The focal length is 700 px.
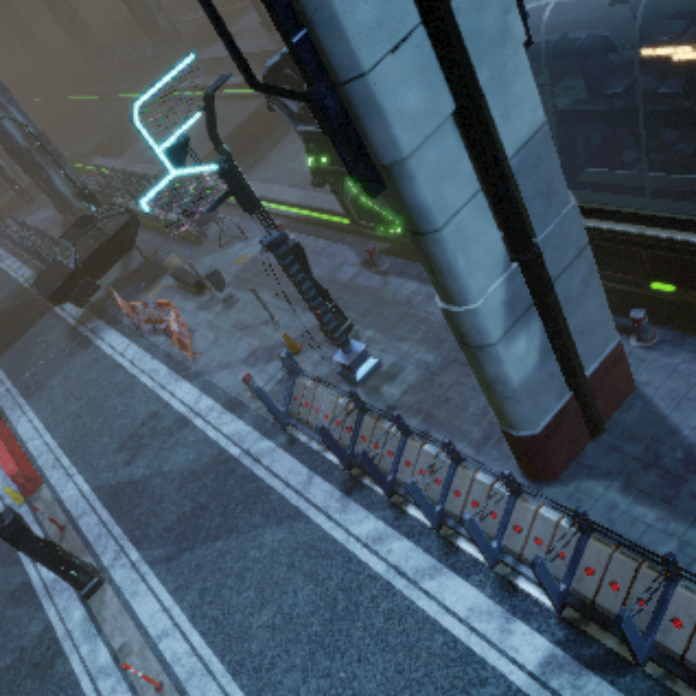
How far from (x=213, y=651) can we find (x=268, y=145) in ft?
75.3

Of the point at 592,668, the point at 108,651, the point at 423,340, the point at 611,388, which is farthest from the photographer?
the point at 423,340

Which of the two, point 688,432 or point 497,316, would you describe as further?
point 688,432

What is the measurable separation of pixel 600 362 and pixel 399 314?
591 centimetres

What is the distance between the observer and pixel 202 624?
1173 cm

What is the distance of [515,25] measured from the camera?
302 inches

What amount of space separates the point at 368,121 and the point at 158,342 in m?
14.2

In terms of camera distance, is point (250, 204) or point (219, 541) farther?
point (219, 541)

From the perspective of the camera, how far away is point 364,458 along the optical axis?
36.5ft

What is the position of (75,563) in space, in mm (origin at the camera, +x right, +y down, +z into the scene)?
(-5391, 4289, 13231)

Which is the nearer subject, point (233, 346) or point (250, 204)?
point (250, 204)

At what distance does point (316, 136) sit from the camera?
16.1 meters

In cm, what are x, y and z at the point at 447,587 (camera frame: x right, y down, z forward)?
(147, 359, 1006)

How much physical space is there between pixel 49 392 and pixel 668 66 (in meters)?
18.1

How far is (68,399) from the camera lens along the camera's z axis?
66.5ft

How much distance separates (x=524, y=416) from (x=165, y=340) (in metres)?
12.8

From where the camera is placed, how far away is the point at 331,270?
18170mm

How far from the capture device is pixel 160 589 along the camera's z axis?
12840 millimetres

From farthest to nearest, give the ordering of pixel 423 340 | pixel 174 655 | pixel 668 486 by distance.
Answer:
pixel 423 340
pixel 174 655
pixel 668 486

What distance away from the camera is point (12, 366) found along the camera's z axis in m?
24.1

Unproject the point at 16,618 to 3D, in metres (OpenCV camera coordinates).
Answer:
(-7.17, 5.86, 14.29)

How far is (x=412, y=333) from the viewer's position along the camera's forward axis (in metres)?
14.8

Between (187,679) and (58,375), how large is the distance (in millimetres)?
13334
